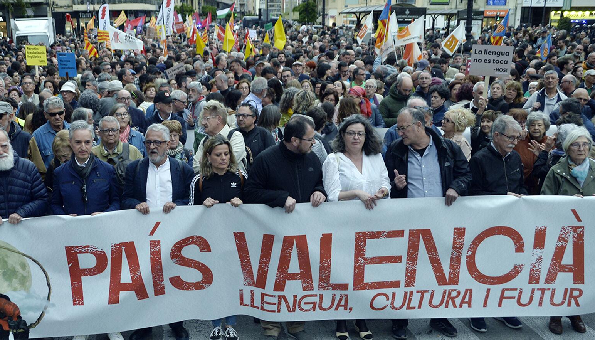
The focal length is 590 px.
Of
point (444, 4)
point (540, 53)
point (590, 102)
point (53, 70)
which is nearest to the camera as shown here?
point (590, 102)

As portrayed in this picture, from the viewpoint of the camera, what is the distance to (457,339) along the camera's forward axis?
4.80 meters

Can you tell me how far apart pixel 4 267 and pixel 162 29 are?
18921mm

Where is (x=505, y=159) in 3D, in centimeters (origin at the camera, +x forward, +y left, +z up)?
(502, -177, 9)

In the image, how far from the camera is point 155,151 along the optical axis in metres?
4.74

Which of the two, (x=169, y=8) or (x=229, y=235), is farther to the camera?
(x=169, y=8)

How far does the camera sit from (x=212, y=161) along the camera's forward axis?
4621mm

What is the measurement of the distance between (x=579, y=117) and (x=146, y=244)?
4.68 m

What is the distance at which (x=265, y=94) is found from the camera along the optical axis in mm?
8701

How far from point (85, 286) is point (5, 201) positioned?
3.00 feet

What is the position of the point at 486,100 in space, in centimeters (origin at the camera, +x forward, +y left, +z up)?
(783, -251, 92)

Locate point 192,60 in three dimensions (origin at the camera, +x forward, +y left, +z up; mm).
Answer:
(16745, 2956, 3086)

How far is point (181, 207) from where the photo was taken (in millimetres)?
4626

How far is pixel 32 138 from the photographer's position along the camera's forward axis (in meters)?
6.46

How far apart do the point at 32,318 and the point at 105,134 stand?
1.73m

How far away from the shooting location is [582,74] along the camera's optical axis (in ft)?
39.3

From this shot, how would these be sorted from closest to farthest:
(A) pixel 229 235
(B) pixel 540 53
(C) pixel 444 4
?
(A) pixel 229 235, (B) pixel 540 53, (C) pixel 444 4

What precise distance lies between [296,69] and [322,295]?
10056 mm

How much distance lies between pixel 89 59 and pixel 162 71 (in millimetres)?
5315

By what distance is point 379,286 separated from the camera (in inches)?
187

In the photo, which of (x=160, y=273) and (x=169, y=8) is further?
(x=169, y=8)

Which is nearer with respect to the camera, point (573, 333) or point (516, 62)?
point (573, 333)

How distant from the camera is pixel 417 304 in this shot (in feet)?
15.7
